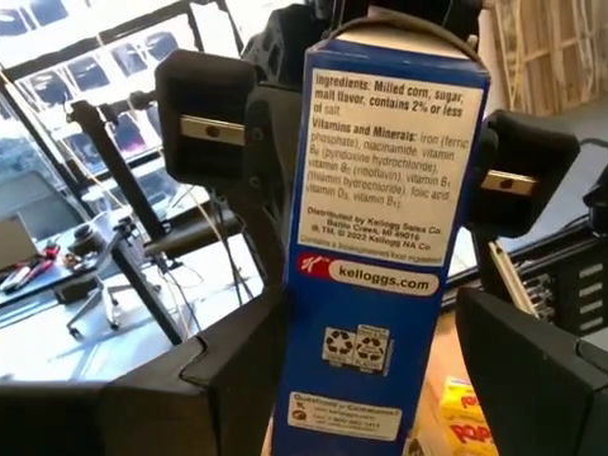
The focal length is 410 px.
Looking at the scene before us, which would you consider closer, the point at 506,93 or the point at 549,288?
the point at 549,288

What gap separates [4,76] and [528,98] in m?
3.971

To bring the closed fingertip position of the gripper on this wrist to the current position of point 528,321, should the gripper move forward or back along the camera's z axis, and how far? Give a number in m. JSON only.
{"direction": "back", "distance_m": 0.029}

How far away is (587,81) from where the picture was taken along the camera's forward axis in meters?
3.174

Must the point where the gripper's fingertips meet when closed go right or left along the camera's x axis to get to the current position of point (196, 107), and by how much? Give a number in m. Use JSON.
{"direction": "left", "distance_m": 0.065}

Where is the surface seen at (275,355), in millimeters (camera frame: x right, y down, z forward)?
(-6, 28, 91)

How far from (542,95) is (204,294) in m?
3.066

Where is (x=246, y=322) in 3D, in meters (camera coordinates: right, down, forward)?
(-0.011, 0.019, 0.081)

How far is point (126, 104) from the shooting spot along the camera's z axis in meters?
1.120

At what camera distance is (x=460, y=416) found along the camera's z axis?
0.438m

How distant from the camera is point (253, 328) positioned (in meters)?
0.078

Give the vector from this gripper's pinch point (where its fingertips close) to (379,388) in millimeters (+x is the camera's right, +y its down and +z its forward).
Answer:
(3, 23, 1)

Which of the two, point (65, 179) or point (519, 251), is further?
point (65, 179)

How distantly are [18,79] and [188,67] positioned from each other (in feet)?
12.220

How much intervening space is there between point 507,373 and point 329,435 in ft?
0.198

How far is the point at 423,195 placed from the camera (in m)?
0.095

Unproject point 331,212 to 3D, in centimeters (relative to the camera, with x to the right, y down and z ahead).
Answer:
(0.7, -0.4, 10.1)

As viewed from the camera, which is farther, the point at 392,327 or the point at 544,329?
the point at 392,327

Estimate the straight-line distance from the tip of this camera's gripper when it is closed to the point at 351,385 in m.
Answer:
0.024

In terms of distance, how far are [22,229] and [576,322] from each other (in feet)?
8.242

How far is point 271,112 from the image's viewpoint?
6.55 inches

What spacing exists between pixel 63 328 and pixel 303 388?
3755 millimetres

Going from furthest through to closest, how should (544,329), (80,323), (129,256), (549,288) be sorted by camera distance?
(80,323), (129,256), (549,288), (544,329)

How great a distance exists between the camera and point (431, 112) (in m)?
0.089

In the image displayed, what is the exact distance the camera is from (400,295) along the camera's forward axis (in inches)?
4.02

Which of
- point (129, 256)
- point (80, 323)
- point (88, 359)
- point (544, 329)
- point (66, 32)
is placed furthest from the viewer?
point (80, 323)

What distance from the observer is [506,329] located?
7.7 cm
